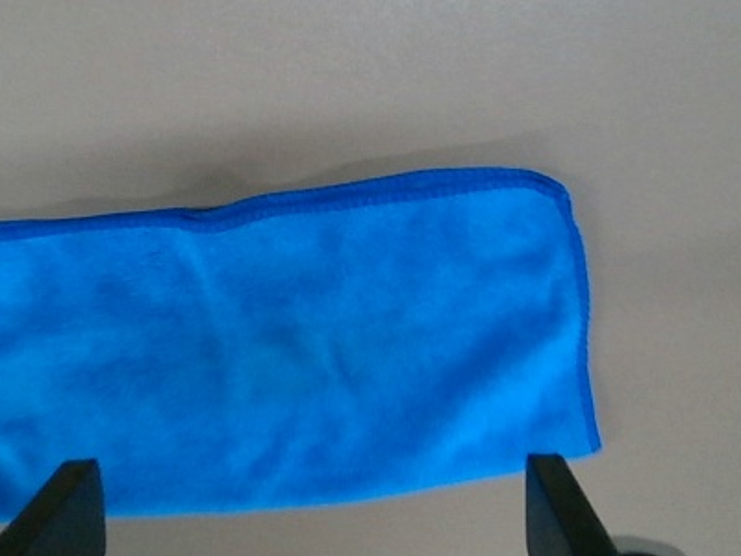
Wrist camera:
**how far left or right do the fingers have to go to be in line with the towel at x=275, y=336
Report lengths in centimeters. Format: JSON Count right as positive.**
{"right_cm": -2.7}

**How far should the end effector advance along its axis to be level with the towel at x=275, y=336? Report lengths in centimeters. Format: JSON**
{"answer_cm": 16.2}

